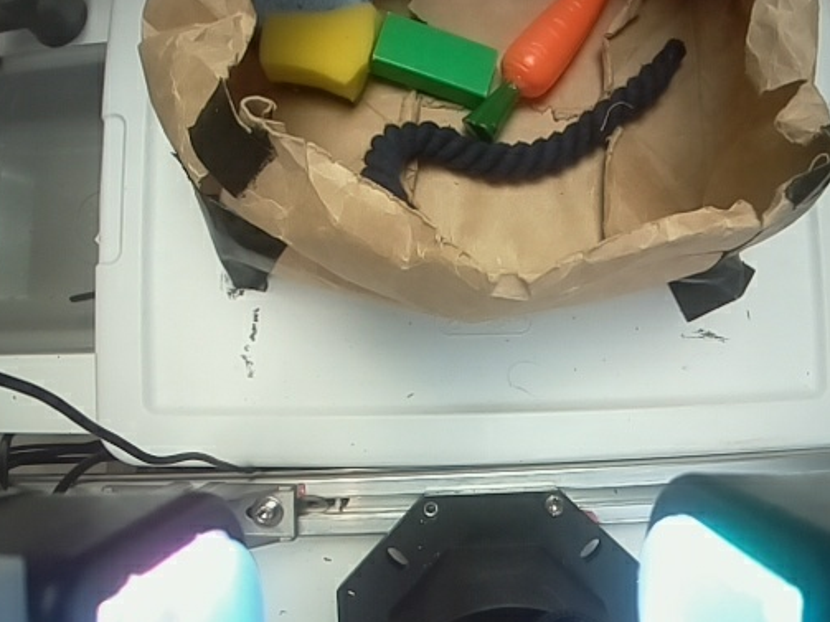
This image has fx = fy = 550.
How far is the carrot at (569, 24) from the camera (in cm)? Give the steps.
Real span ≈ 2.6 cm
Opposite edges: (550, 5), (585, 40)
Span in pixels = √((585 − 550)² + (40 − 5)²) = 49 px
Depth = focal length × real span / span in pixels = 550 × 2.6 / 49 = 29.2 cm
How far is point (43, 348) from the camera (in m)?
0.305
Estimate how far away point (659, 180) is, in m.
0.285
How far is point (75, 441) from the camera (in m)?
0.289
